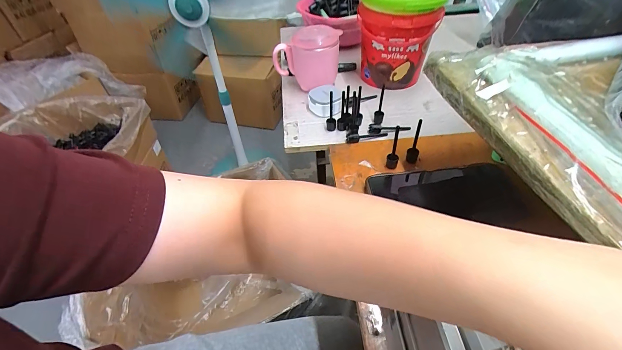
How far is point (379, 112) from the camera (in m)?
0.445
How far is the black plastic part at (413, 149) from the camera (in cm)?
38.1
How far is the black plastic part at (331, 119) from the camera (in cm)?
43.6
